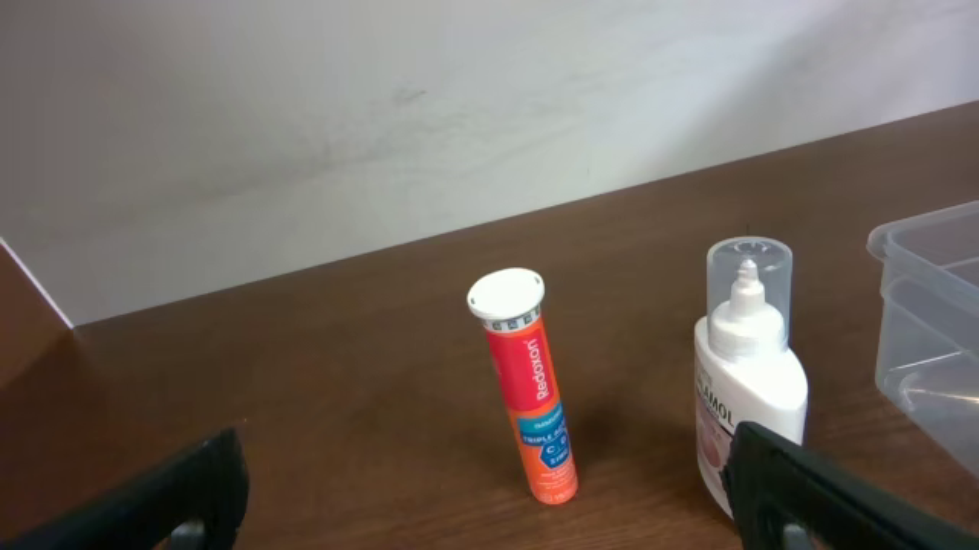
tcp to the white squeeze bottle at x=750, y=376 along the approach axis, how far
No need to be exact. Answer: Projected onto the approach axis, the distance from the fingertips to the white squeeze bottle at x=750, y=376 comes to 91 millimetres.
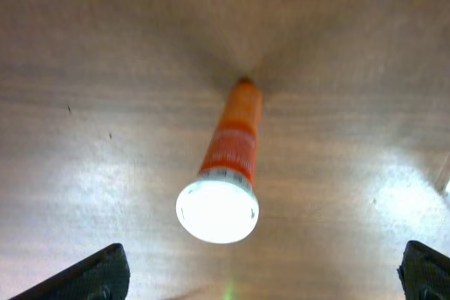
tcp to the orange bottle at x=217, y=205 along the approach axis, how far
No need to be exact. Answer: Projected onto the approach axis, the distance from the fingertips to the orange bottle at x=217, y=205 comes to 28 millimetres.
